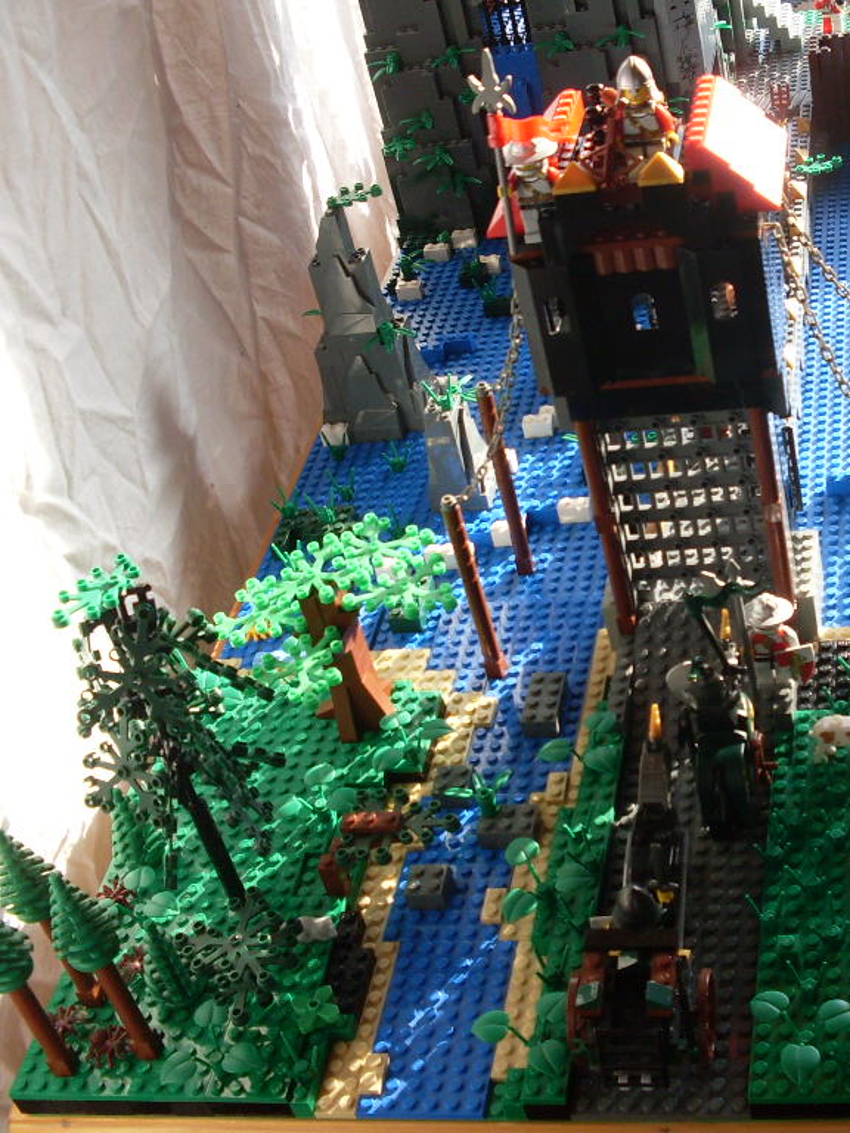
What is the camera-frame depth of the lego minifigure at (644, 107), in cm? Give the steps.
Edges: (636, 55), (651, 168)
Actual size parallel to the image plane ≈ 4.4 cm
Apparent size = √((651 − 636)² + (168 − 55)²) = 114 px
Focal length ≈ 1660 px
Depth = focal length × actual size / apparent size = 1660 × 4.4 / 114 = 64.1 cm
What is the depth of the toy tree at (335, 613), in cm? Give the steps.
Edges: (414, 525), (286, 698)
Actual size parallel to the image plane ≈ 9.6 cm
Apparent size = √((414 − 286)² + (698 − 525)²) = 215 px
Depth = focal length × actual size / apparent size = 1660 × 9.6 / 215 = 74.1 cm
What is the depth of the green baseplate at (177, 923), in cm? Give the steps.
Edges: (15, 1102), (438, 695)
Actual size parallel to the image plane ≈ 25.1 cm
Apparent size = √((438 − 15)² + (1102 − 695)²) = 587 px
Depth = focal length × actual size / apparent size = 1660 × 25.1 / 587 = 71.0 cm
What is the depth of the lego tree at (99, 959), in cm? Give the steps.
Edges: (73, 884), (139, 1057)
Actual size parallel to the image plane ≈ 6.8 cm
Apparent size = √((139 − 73)² + (1057 − 884)²) = 185 px
Depth = focal length × actual size / apparent size = 1660 × 6.8 / 185 = 61.0 cm
